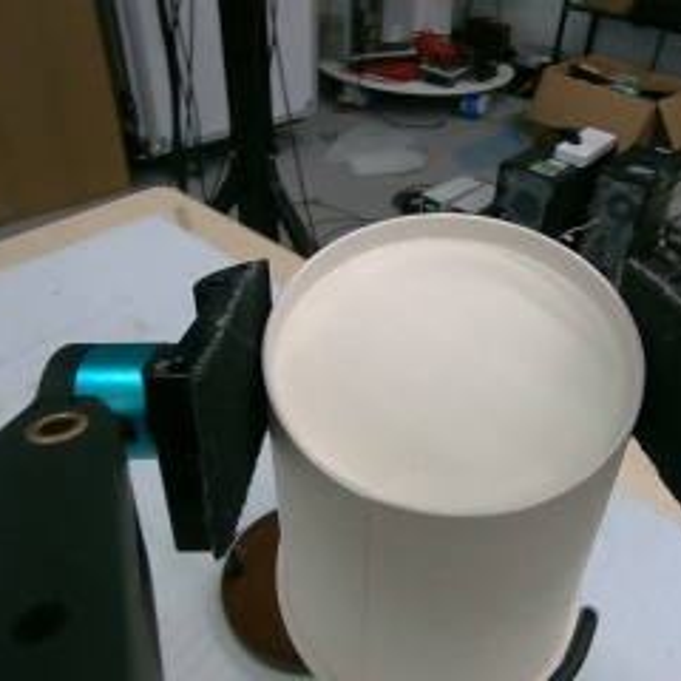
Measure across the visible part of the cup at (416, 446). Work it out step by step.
Physical size ≈ 4.9 cm
Endpoints: (273, 446), (622, 446)
Size in the image = 622 - 273 = 349 px
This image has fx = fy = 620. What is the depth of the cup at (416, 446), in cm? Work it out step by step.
Distance from the camera = focal length * physical size / size in the image = 620 * 4.9 / 349 = 8.7 cm
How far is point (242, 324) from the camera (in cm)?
9.1
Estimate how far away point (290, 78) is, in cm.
251.8
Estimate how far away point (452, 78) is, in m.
2.87
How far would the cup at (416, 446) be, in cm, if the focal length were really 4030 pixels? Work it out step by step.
Distance from the camera = focal length * physical size / size in the image = 4030 * 4.9 / 349 = 56.6 cm
